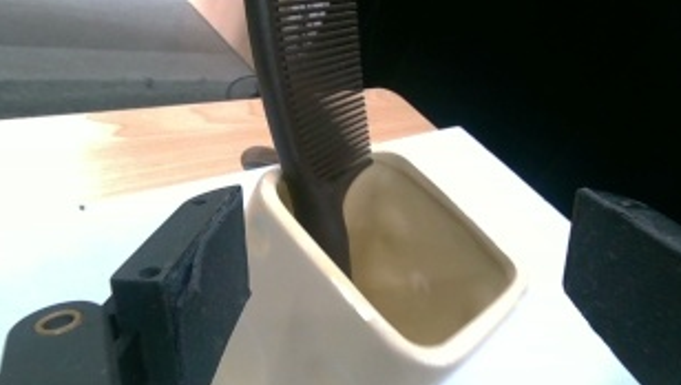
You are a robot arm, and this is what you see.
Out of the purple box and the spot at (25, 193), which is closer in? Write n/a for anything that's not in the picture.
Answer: n/a
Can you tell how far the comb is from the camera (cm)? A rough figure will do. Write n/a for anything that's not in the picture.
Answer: 16
